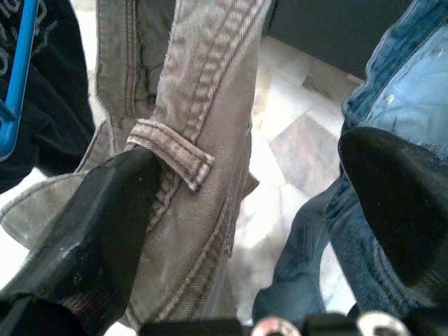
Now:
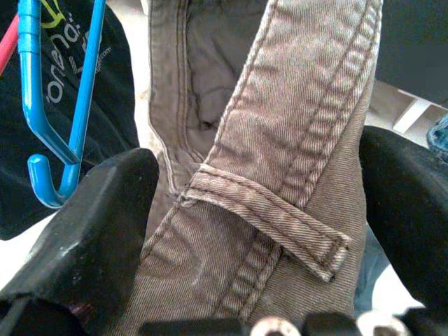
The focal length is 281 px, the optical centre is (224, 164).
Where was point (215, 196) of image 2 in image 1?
[134, 138]
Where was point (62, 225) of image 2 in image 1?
on the gripper
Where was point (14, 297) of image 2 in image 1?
on the gripper
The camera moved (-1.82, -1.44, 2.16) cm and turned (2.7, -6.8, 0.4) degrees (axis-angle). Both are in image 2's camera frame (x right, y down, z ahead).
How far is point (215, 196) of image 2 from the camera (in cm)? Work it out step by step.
Match in image 1: (134, 138)
Lens distortion: small
Corrected for the turn = (134, 138) rotated by (-2.7, 6.8, -0.4) degrees = (170, 152)
Disparity in x = 170 − 215 = -45 px
Pixels from centre = 170 − 224 = -54 px
Depth = (focal length × move right − pixels from centre × move ahead) ÷ disparity = (281 × (-1.82) − (-54) × 2.16) ÷ (-45) = (-511.42 − (-116.64)) ÷ (-45) = -394.78 ÷ (-45) = 8.8 cm
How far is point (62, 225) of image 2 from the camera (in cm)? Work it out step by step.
Match in image 1: it moves with the camera, so can't triangulate
Depth by eye ≈ 6.0 cm
